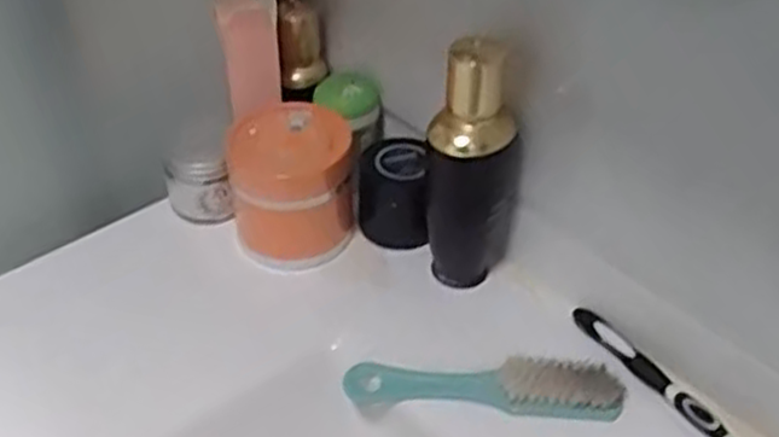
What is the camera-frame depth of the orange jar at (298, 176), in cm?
62.3
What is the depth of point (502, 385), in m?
0.52
